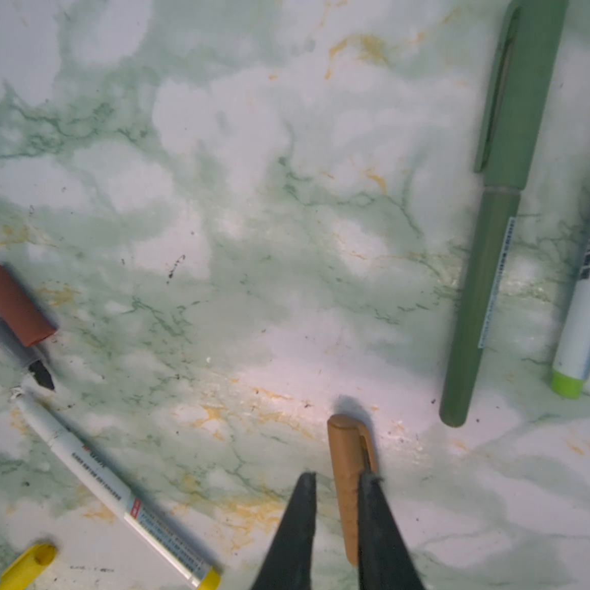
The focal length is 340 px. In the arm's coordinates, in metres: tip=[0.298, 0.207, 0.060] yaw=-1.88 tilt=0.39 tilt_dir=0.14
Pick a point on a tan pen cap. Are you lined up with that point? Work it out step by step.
Tan pen cap: at (346, 454)
Spot straight below the gripper: (348, 417)
Offset right in the image ~ 0.000 m
Offset up in the image ~ -0.013 m
Image right, in the arm's axes = (cos(yaw), sin(yaw)) = (cos(-1.88), sin(-1.88)) = (-0.304, -0.953)
Image up, in the arm's axes = (-sin(yaw), cos(yaw)) = (0.953, -0.304)
Move = offset right * image right + offset up * image up = 0.000 * (-0.304, -0.953) + (-0.013) * (0.953, -0.304) = (-0.012, 0.004) m
New position = tip + move = (0.298, 0.207) + (-0.012, 0.004) = (0.286, 0.211) m
Distance to move = sqrt((-0.012)**2 + 0.004**2) = 0.013 m
Lined up (within 0.02 m)? 0.013 < 0.02, so yes
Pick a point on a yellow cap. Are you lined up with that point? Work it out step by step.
Yellow cap: at (23, 575)
Spot straight below the gripper: (348, 417)
Offset right in the image ~ -0.169 m
Offset up in the image ~ -0.094 m
Image right, in the arm's axes = (cos(yaw), sin(yaw)) = (cos(-1.88), sin(-1.88)) = (-0.304, -0.953)
Image up, in the arm's axes = (-sin(yaw), cos(yaw)) = (0.953, -0.304)
Move = offset right * image right + offset up * image up = -0.169 * (-0.304, -0.953) + (-0.094) * (0.953, -0.304) = (-0.038, 0.190) m
New position = tip + move = (0.298, 0.207) + (-0.038, 0.190) = (0.260, 0.397) m
Distance to move = sqrt((-0.038)**2 + 0.190**2) = 0.194 m
Lined up (within 0.02 m)? 0.194 >= 0.02, so no
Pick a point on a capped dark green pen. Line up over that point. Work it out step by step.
Capped dark green pen: at (490, 253)
Spot straight below the gripper: (348, 417)
Offset right in the image ~ 0.048 m
Offset up in the image ~ 0.060 m
Image right, in the arm's axes = (cos(yaw), sin(yaw)) = (cos(-1.88), sin(-1.88)) = (-0.304, -0.953)
Image up, in the arm's axes = (-sin(yaw), cos(yaw)) = (0.953, -0.304)
Move = offset right * image right + offset up * image up = 0.048 * (-0.304, -0.953) + 0.060 * (0.953, -0.304) = (0.043, -0.064) m
New position = tip + move = (0.298, 0.207) + (0.043, -0.064) = (0.341, 0.143) m
Distance to move = sqrt(0.043**2 + (-0.064)**2) = 0.077 m
Lined up before the move (within 0.02 m)? 0.077 >= 0.02, so no
